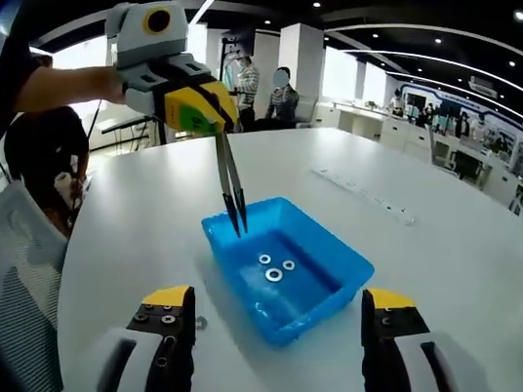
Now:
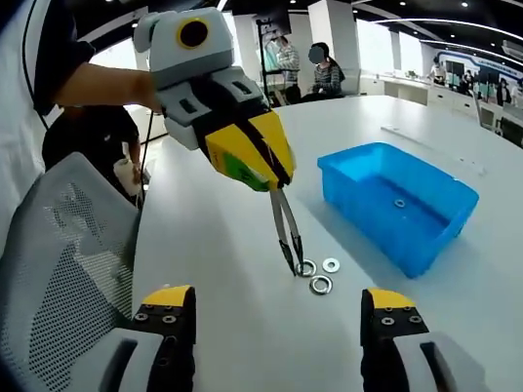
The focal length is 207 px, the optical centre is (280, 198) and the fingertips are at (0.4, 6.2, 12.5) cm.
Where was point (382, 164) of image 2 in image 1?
[280, 220]
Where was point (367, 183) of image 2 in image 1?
[257, 242]
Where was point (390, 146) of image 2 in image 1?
[290, 204]
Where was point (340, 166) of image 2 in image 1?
[222, 229]
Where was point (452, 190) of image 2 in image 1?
[344, 259]
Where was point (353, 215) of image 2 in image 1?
[228, 277]
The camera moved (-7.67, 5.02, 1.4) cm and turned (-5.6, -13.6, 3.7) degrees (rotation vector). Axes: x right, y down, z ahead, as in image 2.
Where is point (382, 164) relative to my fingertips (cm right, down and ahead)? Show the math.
Same point in image 1: (280, 220)
Lens distortion: too large to triangulate
Depth by eye ~ 27.9 cm
Right of the camera ~ 15.1 cm
Down from the camera ~ -5.1 cm
From the fingertips = (right, down, depth) - fingertips = (15.1, -5.1, 27.9) - (0.4, 6.2, 12.5) = (14.7, -11.3, 15.4) cm
Would the fingertips close on that exact spot? no
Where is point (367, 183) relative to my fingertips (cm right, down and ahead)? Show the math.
Same point in image 1: (257, 242)
Lens distortion: too large to triangulate
Depth by eye ~ 27.2 cm
Right of the camera ~ 12.1 cm
Down from the camera ~ -2.1 cm
From the fingertips = (right, down, depth) - fingertips = (12.1, -2.1, 27.2) - (0.4, 6.2, 12.5) = (11.7, -8.3, 14.7) cm
Would the fingertips close on that exact spot? no
